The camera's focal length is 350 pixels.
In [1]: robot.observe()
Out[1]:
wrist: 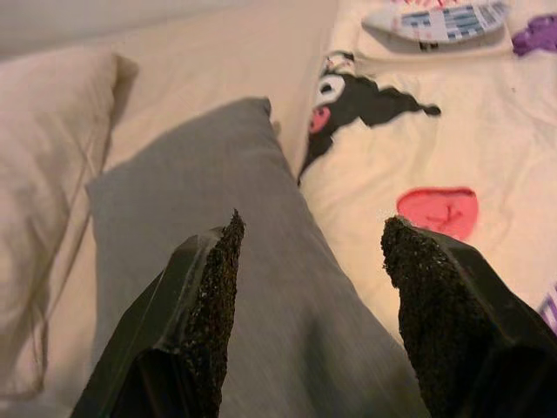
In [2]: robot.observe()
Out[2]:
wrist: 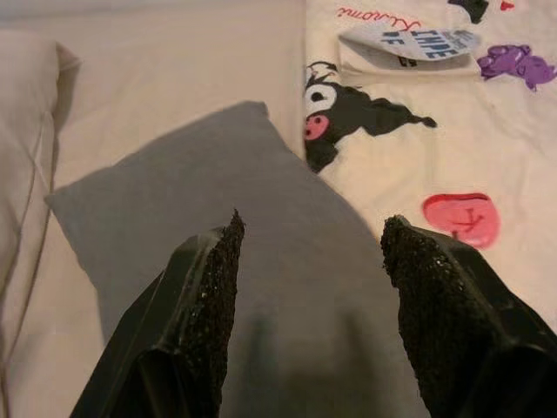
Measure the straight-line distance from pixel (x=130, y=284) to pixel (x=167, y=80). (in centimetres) 48.1 cm
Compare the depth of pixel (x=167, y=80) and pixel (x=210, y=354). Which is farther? Pixel (x=167, y=80)
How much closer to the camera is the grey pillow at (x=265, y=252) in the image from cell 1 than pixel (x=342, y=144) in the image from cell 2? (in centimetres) 20.0 cm
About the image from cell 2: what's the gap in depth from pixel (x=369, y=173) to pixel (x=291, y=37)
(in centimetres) 28.6 cm
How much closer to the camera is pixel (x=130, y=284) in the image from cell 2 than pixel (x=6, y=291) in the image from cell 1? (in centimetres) 12.5 cm
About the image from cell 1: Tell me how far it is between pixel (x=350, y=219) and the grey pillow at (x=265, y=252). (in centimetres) 13.5 cm
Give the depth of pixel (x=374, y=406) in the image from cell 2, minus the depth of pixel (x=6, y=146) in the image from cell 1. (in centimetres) -28.6 cm
